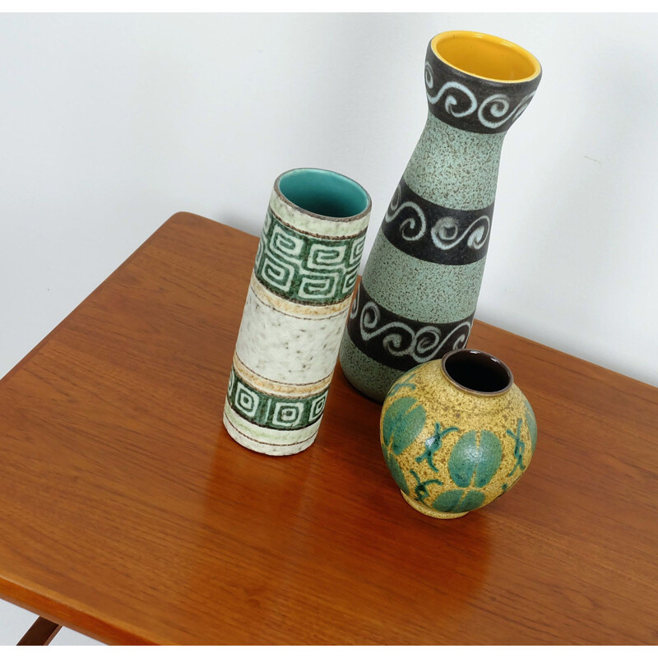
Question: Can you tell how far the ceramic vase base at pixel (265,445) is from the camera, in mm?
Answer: 990 mm

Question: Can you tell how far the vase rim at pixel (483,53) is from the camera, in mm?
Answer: 988 mm

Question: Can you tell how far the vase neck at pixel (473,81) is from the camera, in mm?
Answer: 902 mm

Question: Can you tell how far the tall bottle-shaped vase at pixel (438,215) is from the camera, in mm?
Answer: 964 mm

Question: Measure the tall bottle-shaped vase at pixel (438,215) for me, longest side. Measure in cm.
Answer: 28.9 cm

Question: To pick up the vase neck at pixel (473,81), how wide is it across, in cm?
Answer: 8.0 cm

